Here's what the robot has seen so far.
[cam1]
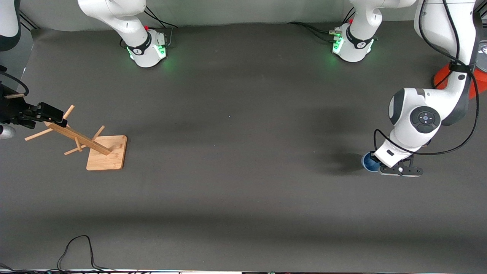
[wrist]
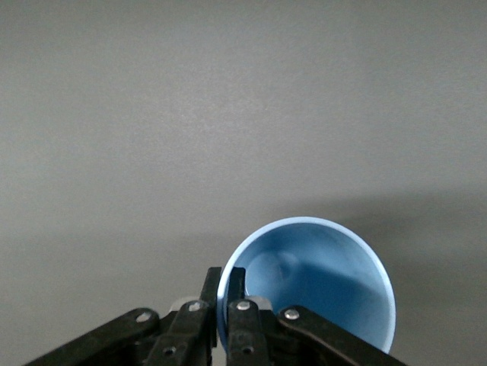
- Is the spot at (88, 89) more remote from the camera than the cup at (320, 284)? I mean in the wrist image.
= Yep.
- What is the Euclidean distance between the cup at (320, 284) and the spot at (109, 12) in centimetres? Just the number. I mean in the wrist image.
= 28.6
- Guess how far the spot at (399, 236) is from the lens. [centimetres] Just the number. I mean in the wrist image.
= 23.5
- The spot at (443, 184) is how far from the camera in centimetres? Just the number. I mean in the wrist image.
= 22.7
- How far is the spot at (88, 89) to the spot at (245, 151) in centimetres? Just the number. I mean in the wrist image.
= 15.8
